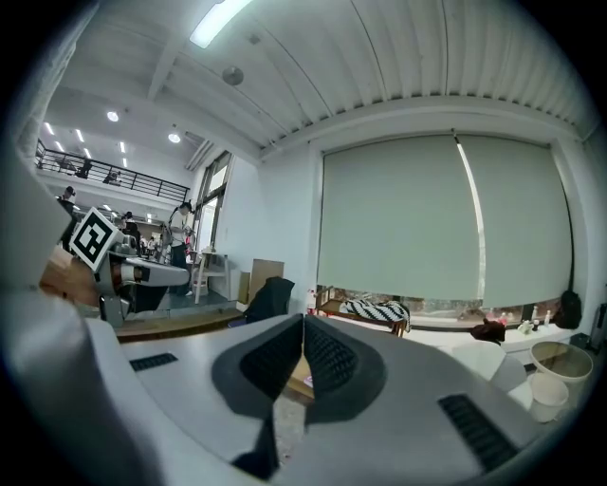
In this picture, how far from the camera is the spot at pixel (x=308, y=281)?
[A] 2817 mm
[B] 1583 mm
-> [B] 1583 mm
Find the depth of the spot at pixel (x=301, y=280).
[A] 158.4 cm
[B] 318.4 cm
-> [A] 158.4 cm
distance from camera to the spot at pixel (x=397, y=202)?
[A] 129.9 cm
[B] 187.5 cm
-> [A] 129.9 cm
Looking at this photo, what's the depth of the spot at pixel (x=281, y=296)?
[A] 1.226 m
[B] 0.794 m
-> [A] 1.226 m
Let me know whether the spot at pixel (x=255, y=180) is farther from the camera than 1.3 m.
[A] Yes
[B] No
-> [A] Yes
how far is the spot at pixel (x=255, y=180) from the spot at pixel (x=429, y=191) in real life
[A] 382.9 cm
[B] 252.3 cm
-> [B] 252.3 cm
